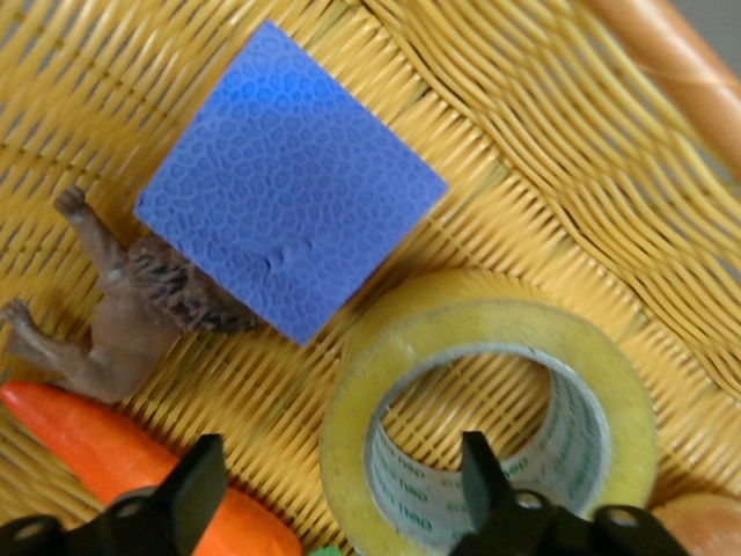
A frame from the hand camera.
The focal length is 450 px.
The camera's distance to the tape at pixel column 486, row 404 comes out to 193 millimeters.
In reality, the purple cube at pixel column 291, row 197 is 58 millimeters wide.
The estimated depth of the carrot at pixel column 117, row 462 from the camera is 175 millimeters.
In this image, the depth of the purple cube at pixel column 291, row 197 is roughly 112 millimeters.
